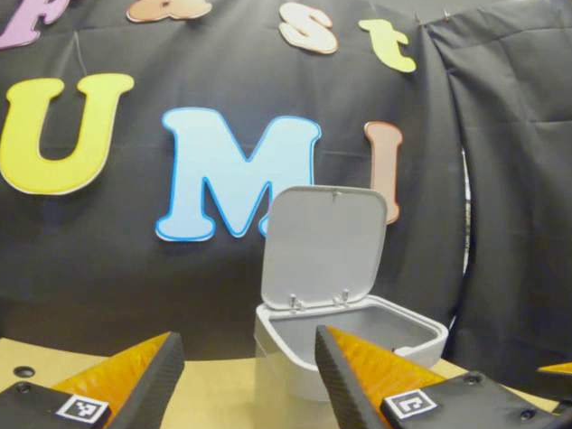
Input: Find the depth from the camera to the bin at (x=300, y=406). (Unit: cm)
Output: 26.5
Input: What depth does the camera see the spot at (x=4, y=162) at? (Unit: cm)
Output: 41.1
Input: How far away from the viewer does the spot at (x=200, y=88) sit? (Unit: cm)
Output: 60.0
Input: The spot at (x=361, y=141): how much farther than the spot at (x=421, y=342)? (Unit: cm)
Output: 45.5
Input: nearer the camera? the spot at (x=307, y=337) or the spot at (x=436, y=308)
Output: spot at (x=307, y=337)
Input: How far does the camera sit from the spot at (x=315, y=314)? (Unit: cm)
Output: 43.3
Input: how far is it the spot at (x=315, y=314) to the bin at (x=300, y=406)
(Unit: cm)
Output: 18.4
